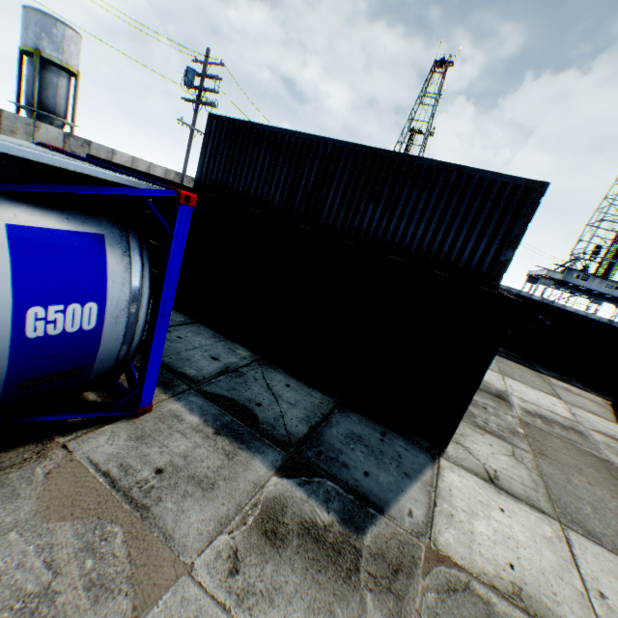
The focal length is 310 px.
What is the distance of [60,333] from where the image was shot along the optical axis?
2922 mm

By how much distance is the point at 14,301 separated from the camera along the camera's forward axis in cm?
252

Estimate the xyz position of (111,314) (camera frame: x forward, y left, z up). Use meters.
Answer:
(3.30, 2.11, -0.06)

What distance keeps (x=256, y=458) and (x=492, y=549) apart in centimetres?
326

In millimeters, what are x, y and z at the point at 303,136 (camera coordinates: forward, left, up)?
(10914, 188, 6088)

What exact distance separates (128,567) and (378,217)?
9845 mm

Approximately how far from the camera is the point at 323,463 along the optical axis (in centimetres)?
446

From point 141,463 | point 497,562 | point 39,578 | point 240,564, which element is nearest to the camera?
point 39,578

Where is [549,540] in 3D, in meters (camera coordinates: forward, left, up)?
(4.44, -3.46, -3.32)

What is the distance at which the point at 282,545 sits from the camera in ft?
10.4

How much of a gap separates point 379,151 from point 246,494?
9.98 m

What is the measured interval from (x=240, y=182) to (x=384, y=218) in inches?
237

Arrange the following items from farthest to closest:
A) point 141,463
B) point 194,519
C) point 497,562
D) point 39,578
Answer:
point 497,562
point 141,463
point 194,519
point 39,578

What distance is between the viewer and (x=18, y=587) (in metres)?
2.29

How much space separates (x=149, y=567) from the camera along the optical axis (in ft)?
8.70

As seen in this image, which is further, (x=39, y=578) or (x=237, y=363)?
(x=237, y=363)

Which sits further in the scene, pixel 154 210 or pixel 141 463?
pixel 141 463

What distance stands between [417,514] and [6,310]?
5031 mm

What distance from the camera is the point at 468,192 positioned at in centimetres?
890

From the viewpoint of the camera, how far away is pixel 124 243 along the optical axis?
3.29m

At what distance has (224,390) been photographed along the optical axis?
538cm

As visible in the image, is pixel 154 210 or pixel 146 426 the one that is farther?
pixel 146 426

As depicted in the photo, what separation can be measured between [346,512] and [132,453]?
8.74ft
